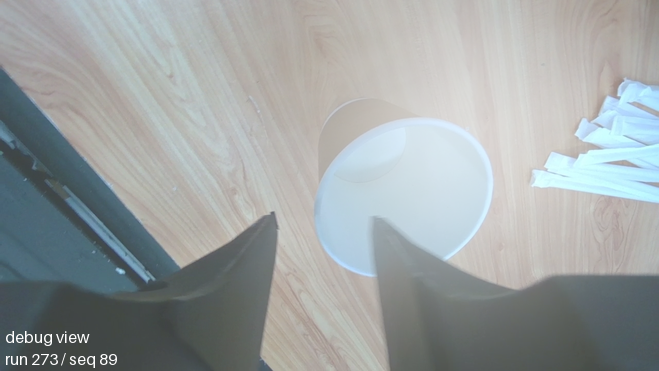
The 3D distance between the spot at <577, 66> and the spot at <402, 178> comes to fifteen centimetres.
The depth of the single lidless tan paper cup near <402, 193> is twenty-two centimetres.
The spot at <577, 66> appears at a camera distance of twenty-four centimetres.
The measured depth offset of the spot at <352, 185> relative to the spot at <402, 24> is four centimetres.
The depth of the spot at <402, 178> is twenty-three centimetres.
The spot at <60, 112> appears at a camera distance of twenty centimetres.
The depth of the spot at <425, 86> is twenty-three centimetres.
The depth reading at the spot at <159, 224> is twenty-five centimetres.
